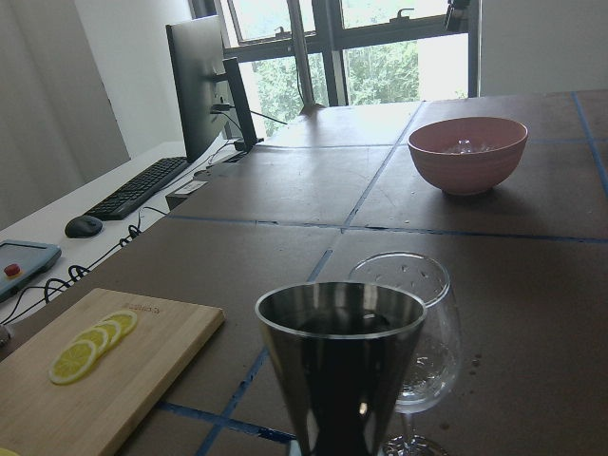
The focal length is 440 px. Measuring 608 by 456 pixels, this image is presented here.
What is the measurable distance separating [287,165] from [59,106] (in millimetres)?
2016

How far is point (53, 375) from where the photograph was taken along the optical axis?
1.688 ft

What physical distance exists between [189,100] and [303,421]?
1065 millimetres

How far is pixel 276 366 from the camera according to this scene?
16.4 centimetres

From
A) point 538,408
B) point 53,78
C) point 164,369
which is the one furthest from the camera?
point 53,78

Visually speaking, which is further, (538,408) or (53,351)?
(53,351)

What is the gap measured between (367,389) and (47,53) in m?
2.777

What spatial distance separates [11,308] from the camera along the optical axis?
2.921 ft

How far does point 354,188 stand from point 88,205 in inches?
35.42

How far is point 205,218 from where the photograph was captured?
873 mm

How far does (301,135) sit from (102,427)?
3.168ft

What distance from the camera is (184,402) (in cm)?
47.2

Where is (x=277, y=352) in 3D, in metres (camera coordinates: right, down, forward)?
(-0.010, 0.044, 0.161)

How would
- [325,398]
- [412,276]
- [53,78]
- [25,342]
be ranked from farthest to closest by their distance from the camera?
1. [53,78]
2. [25,342]
3. [412,276]
4. [325,398]

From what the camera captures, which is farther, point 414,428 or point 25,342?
point 25,342

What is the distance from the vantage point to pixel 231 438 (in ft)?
1.386

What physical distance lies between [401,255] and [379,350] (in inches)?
5.93

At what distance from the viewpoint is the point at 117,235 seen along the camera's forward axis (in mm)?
1130

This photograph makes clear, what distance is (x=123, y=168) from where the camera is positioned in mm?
1659

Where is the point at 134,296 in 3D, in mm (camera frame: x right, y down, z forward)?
(-247, 96, 640)

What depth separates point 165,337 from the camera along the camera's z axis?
0.546 m

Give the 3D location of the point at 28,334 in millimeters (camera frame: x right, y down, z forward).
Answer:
(-386, 146, 617)
